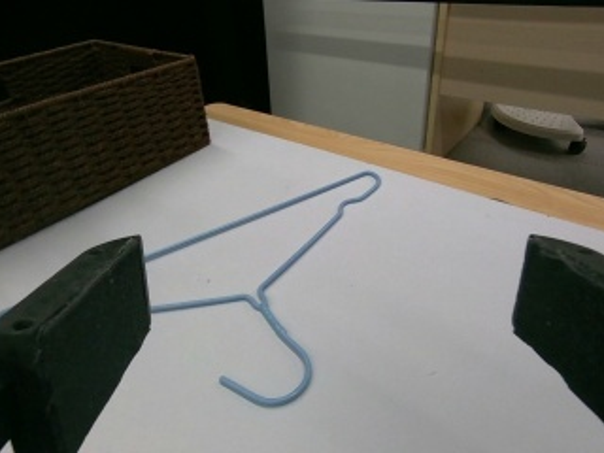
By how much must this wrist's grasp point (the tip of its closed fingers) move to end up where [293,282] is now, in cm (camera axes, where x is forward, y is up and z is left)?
(23.1, -4.0, 1.4)

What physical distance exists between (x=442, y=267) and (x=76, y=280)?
12.50 inches

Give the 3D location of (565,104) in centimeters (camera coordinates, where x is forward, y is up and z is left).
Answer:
(122.2, 36.1, -77.9)

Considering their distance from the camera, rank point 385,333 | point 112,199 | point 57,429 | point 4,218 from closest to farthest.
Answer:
point 57,429 < point 385,333 < point 4,218 < point 112,199

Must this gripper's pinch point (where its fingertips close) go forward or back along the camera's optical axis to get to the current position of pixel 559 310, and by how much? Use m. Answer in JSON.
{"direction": "back", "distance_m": 0.030}

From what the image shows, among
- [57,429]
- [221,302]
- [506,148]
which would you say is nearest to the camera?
[57,429]

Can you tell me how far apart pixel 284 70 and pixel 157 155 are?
4.783 ft

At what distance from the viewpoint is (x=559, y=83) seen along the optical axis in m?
1.21

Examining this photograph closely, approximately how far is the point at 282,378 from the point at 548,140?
1829 millimetres

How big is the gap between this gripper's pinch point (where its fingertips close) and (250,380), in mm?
191

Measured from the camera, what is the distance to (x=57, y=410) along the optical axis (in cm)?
6.1

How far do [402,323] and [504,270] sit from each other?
0.342 feet

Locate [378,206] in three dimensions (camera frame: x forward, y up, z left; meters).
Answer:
(0.424, 0.020, -0.078)

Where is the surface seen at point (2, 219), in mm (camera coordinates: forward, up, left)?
(399, 7, 298)

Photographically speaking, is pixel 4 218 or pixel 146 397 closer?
pixel 146 397

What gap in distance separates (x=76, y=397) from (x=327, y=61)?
1.75 metres

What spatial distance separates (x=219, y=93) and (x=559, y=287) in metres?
1.84

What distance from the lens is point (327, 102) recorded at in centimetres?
177.1

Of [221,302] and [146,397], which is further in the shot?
[221,302]

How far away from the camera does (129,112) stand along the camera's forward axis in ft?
1.53

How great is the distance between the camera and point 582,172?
150.2 cm

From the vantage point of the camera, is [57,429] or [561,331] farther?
[561,331]

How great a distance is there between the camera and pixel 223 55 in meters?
1.69

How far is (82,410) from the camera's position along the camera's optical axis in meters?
0.07

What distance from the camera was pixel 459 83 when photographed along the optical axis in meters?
1.39

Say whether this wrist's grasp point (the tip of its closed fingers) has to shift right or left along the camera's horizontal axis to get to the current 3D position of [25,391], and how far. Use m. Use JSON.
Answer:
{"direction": "left", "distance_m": 0.047}

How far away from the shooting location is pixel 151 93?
18.95 inches
